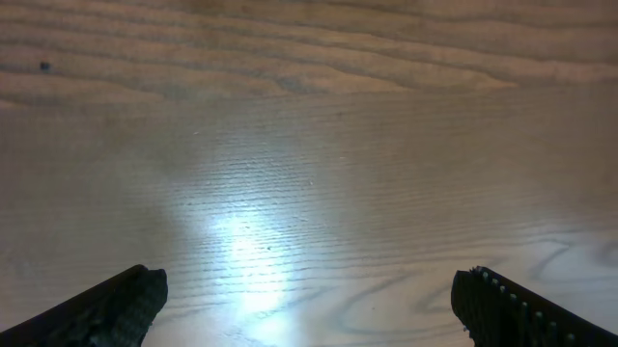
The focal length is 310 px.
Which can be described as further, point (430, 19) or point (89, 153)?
point (430, 19)

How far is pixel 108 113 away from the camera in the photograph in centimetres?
21.1

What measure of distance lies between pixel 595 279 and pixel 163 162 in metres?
0.499

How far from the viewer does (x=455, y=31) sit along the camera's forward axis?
0.245 meters

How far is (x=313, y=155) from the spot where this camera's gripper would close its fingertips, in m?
0.164

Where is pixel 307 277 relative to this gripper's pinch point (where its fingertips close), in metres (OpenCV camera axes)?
(-0.002, 0.061, 0.193)

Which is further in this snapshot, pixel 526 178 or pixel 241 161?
pixel 526 178

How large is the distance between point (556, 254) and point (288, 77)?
35.9 cm

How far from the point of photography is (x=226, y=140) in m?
0.234

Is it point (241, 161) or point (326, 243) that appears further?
point (326, 243)

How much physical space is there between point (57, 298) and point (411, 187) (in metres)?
0.304

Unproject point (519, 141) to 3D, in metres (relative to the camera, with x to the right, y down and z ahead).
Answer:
(0.194, -0.031, 0.292)

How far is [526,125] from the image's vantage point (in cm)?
28.8

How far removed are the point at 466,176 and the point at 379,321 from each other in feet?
0.563

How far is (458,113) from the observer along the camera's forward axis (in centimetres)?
26.8

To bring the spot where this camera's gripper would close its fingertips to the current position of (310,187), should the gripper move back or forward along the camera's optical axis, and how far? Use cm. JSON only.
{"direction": "forward", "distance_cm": 16.5}

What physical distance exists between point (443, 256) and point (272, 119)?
22.1 centimetres

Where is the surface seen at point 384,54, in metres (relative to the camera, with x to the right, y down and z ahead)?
(0.056, -0.092, 0.239)

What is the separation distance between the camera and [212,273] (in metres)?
0.266

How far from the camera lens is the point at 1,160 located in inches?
8.09

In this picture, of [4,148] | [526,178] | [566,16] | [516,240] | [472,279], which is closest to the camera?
[472,279]

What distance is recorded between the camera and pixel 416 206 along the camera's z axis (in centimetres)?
29.0

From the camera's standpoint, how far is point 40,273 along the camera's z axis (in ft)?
0.769

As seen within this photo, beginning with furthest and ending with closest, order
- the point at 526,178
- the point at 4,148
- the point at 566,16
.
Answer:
1. the point at 526,178
2. the point at 566,16
3. the point at 4,148

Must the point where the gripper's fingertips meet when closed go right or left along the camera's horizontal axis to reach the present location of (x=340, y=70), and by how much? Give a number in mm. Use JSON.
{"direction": "right", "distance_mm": 23}

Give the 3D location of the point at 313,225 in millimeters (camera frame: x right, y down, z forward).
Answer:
(2, 44, 272)

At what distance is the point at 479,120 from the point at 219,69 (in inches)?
8.69
